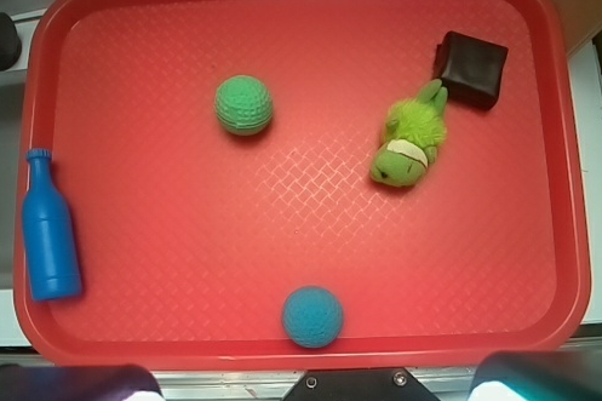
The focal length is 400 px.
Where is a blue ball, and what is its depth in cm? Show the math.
Position in the image: (313, 318)
Edges: (313, 286), (313, 348)
Apparent size = 348 − 286 = 62 px
Real size ≈ 4.1 cm
Distance = focal length × real size / apparent size = 400 × 4.1 / 62 = 26.5 cm
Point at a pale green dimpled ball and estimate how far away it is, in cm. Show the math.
Position in the image: (245, 107)
Edges: (244, 75), (244, 136)
Apparent size = 136 − 75 = 61 px
Real size ≈ 4.3 cm
Distance = focal length × real size / apparent size = 400 × 4.3 / 61 = 28.2 cm
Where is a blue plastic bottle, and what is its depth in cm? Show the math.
Position in the image: (51, 229)
Edges: (24, 227), (70, 220)
Apparent size = √((70 − 24)² + (227 − 220)²) = 47 px
Real size ≈ 3.2 cm
Distance = focal length × real size / apparent size = 400 × 3.2 / 47 = 27.2 cm
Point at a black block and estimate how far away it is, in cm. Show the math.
Position in the image: (471, 68)
Edges: (433, 61), (501, 81)
Apparent size = √((501 − 433)² + (81 − 61)²) = 71 px
Real size ≈ 5.2 cm
Distance = focal length × real size / apparent size = 400 × 5.2 / 71 = 29.3 cm
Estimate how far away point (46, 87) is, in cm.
30.7
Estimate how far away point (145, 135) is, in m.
0.31
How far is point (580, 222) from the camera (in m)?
0.28
